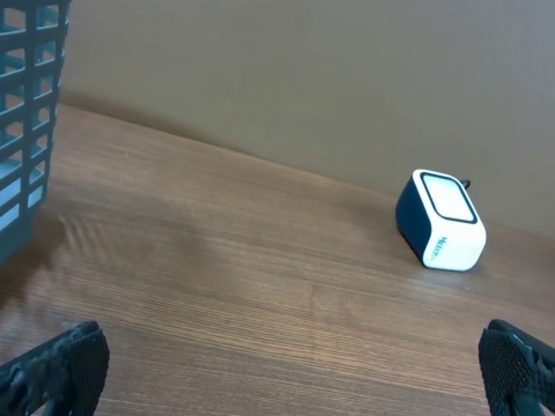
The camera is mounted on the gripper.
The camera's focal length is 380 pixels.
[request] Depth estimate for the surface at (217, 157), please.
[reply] Estimated at 58.0 centimeters.
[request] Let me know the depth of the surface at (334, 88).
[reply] Close to 56.0 centimeters.
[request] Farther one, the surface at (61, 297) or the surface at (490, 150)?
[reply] It's the surface at (490, 150).
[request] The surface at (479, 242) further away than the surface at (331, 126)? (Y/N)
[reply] N
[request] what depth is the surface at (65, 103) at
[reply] Estimated at 60.1 centimeters.
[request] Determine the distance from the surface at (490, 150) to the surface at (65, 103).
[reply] I get 68.4 centimeters.
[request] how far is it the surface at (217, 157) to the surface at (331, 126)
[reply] I get 18.4 centimeters.
